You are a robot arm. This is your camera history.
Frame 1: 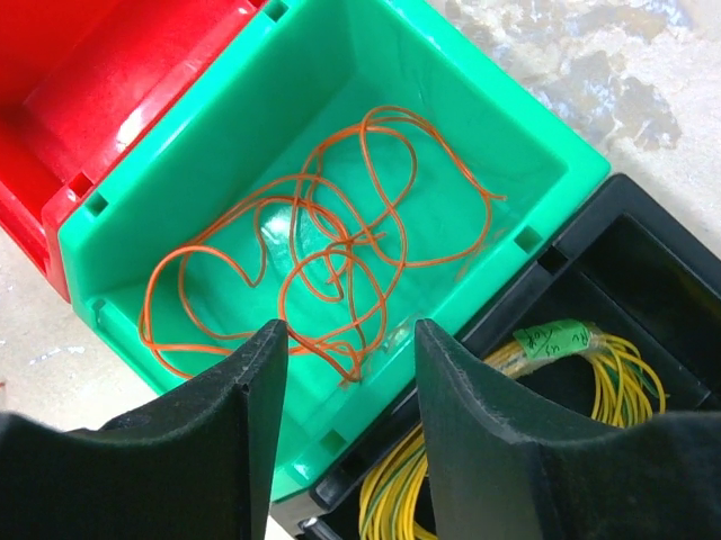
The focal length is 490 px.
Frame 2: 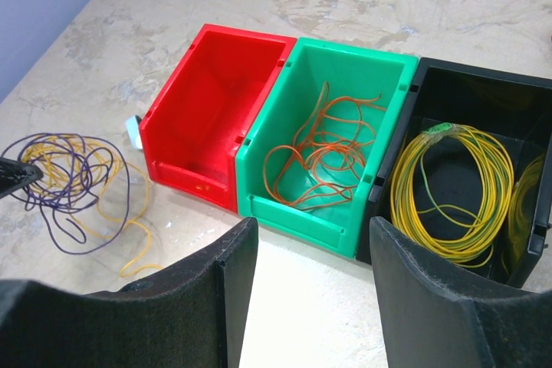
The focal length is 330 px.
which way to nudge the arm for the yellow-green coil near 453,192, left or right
Right
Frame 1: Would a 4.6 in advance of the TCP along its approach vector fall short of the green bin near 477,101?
No
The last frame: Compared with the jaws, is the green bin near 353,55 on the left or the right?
Right
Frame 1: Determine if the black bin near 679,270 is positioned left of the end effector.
No
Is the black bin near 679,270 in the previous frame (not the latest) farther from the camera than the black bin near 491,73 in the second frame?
No
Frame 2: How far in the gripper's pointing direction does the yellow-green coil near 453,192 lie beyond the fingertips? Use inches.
4.5 in
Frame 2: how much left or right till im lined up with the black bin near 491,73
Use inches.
Right 5.7 in
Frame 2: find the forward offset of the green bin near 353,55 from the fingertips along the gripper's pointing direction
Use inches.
8.2 in
